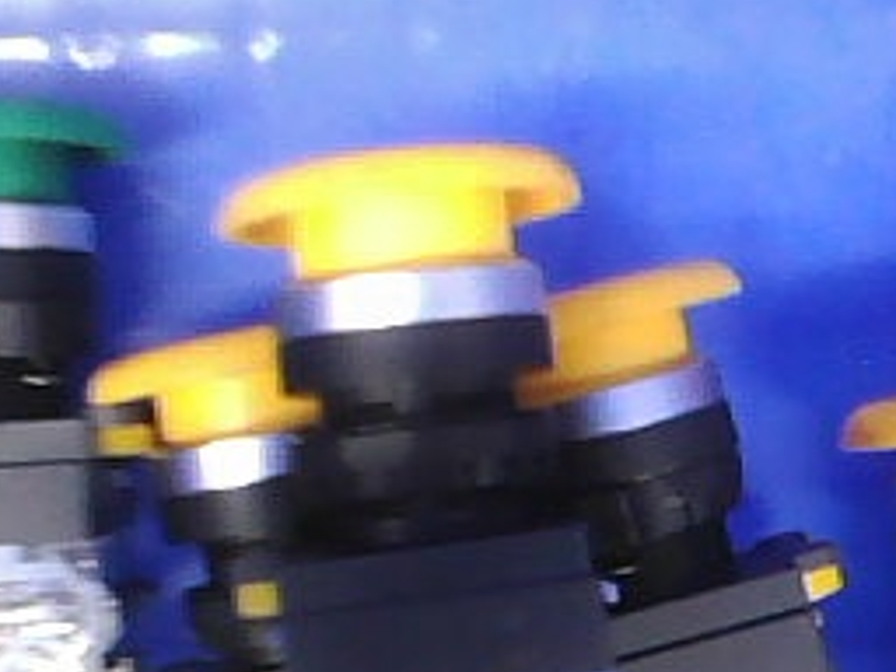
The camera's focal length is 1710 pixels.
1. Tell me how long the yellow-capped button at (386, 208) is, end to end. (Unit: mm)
approximately 37mm
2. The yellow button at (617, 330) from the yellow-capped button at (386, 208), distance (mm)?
approximately 36mm
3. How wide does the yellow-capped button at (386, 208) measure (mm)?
approximately 12mm
